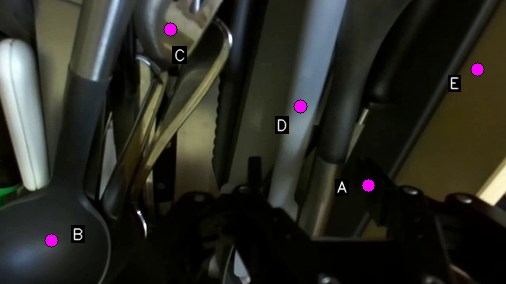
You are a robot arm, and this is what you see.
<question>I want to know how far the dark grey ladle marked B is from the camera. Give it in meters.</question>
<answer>0.211 meters.</answer>
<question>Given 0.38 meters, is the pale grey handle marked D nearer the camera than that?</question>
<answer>Yes.</answer>
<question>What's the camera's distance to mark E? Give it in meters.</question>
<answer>0.145 meters.</answer>
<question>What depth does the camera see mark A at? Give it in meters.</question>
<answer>0.149 meters.</answer>
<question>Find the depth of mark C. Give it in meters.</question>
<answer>0.137 meters.</answer>
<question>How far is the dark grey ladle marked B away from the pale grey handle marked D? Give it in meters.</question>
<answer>0.202 meters.</answer>
